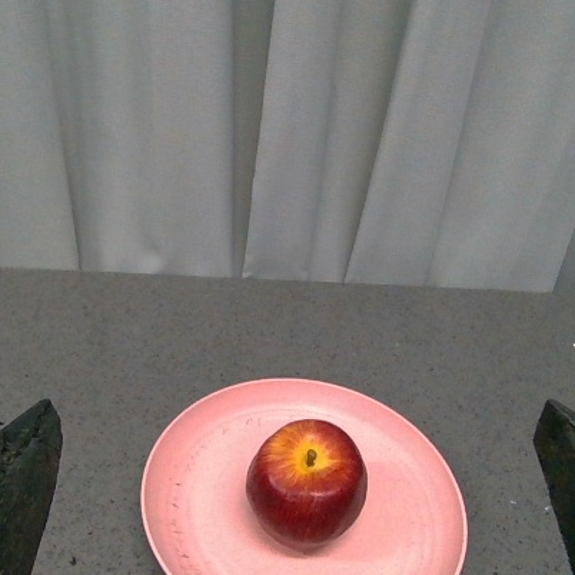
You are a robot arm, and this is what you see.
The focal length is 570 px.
Give the lateral move that would center the gripper on the apple.
The arm's lateral step to align the jaws with the apple is 3.3 centimetres right.
Find the depth of the apple.
The apple has a depth from the camera of 35.2 centimetres.
Up-down offset from the TCP line to the apple, per the wrist camera?
Seen from the wrist camera, the apple sits off the gripper axis vertically, at 20.0 centimetres down.
